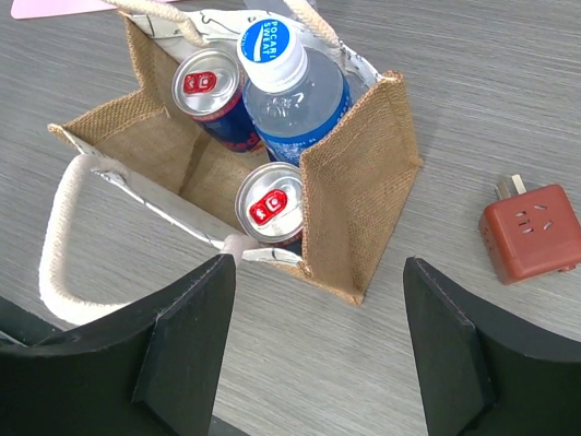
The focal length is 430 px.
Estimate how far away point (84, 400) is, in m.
0.058
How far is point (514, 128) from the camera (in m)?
0.370
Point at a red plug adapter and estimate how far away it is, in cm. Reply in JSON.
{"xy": [532, 233], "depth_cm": 29.3}
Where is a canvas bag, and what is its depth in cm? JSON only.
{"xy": [139, 141], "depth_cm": 32.7}
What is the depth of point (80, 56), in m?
0.511
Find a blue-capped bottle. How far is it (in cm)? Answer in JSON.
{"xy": [296, 94], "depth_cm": 22.0}
